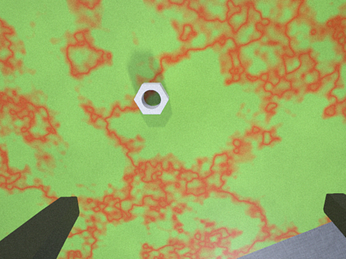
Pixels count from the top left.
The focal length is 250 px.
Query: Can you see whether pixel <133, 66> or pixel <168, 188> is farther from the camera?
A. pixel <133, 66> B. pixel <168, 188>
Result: B
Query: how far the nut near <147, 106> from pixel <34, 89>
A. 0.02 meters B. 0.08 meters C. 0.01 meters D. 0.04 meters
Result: B
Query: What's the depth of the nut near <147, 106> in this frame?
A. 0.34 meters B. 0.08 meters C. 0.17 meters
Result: C
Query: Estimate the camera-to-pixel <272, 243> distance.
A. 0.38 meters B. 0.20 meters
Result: B
